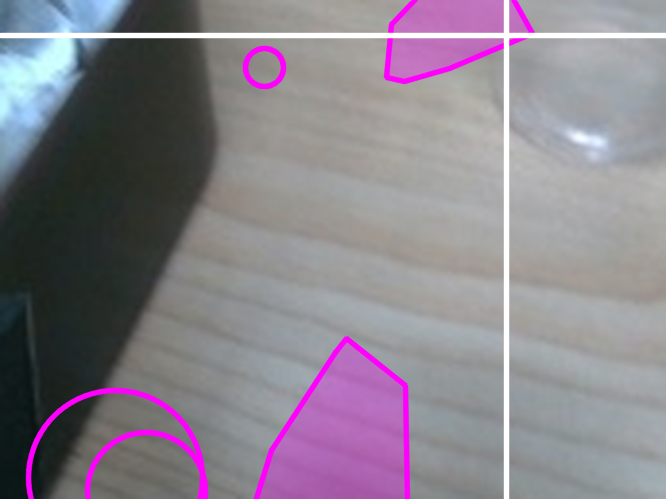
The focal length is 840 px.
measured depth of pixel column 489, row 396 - 16.4 cm
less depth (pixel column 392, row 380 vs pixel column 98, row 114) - pixel column 98, row 114
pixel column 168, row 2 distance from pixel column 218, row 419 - 7.7 cm
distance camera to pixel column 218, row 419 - 16.0 cm
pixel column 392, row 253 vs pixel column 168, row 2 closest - pixel column 168, row 2
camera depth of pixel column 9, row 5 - 17.2 cm
